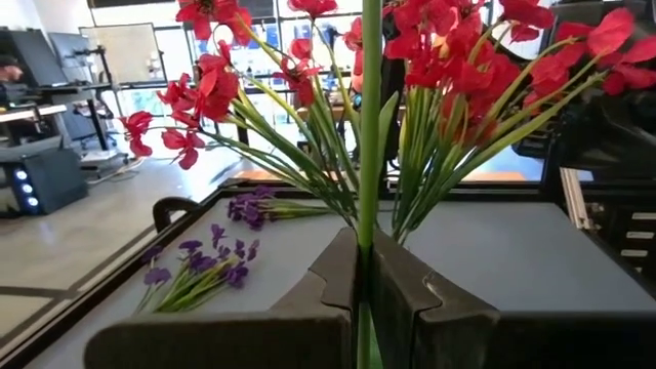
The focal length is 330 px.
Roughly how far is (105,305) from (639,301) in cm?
69.1

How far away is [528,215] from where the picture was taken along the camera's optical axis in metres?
0.629

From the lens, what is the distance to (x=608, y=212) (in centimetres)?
66.2

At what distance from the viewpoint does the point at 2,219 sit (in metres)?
2.800

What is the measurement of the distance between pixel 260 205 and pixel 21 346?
0.388m

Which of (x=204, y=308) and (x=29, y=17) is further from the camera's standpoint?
(x=29, y=17)

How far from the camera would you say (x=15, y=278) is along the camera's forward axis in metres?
1.994

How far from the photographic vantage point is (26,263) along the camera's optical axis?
2.137m

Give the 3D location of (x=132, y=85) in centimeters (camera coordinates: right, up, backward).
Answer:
(-244.6, 125.6, -405.2)

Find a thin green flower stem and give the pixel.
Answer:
[368,122]

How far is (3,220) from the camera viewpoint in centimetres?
277.6

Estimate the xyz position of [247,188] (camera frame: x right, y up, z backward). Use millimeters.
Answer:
(-204, -1, -808)

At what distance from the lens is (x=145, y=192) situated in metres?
3.212

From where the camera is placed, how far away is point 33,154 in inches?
107.89

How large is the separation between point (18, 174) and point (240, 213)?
3.146 metres

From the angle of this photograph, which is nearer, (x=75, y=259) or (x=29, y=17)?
(x=75, y=259)

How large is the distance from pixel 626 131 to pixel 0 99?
405.8 cm

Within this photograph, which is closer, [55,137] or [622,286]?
[622,286]
